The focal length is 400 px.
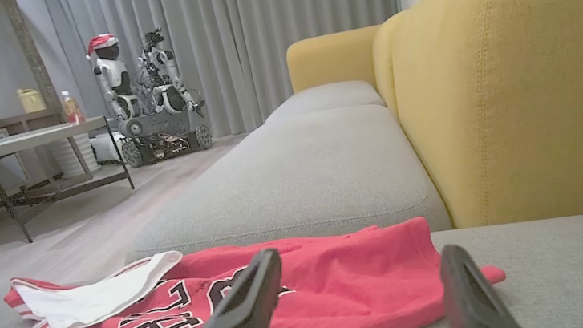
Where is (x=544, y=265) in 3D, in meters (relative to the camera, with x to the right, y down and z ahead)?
(0.213, 0.083, 0.298)

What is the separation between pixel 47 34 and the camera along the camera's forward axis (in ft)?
12.434

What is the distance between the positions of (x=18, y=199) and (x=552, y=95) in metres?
2.916

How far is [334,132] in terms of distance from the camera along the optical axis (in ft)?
3.556

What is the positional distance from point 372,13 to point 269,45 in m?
0.943

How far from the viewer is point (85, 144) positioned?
3479mm

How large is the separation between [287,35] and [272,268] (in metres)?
3.794

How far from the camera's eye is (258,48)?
3789mm

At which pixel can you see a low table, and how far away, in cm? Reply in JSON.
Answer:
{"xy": [26, 140], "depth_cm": 201.0}

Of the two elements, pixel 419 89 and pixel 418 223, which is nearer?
pixel 418 223

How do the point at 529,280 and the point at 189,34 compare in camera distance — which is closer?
the point at 529,280

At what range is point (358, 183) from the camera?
2.242 feet

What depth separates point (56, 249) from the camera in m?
1.845

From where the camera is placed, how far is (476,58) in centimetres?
49.3

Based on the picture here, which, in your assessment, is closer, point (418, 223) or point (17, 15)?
point (418, 223)

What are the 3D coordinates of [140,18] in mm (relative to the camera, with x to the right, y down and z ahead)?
(-1279, -1238, 3884)

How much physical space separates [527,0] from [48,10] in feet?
13.996

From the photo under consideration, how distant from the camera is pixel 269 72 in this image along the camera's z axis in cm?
382.3

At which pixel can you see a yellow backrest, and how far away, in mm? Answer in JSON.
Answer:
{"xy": [540, 68], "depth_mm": 455}
